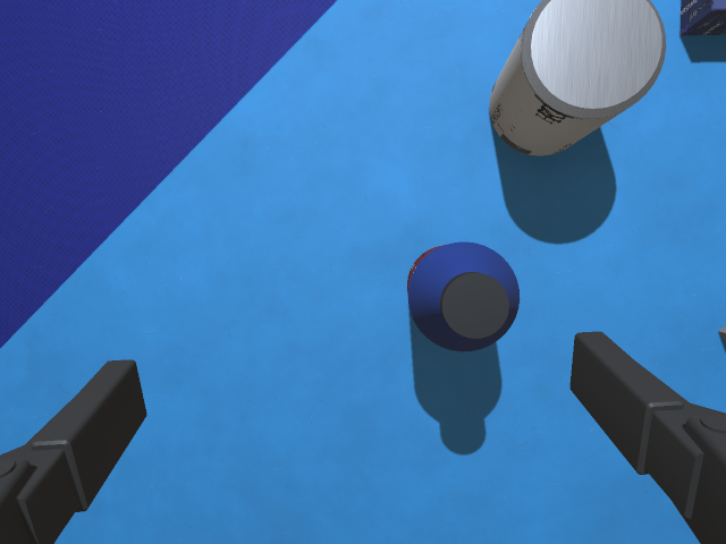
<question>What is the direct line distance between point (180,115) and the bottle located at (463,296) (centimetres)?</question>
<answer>97.4</answer>
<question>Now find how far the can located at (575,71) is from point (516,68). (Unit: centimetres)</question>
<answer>3.2</answer>
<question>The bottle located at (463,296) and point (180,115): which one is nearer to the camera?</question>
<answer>bottle located at (463,296)</answer>
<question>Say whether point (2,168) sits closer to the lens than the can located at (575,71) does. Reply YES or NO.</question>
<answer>NO.</answer>
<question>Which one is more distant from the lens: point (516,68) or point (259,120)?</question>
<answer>point (259,120)</answer>
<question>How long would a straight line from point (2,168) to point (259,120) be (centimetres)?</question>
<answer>97.9</answer>
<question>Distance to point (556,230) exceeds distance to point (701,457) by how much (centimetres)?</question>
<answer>29.2</answer>
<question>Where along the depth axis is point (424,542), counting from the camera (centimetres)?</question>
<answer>39.0</answer>
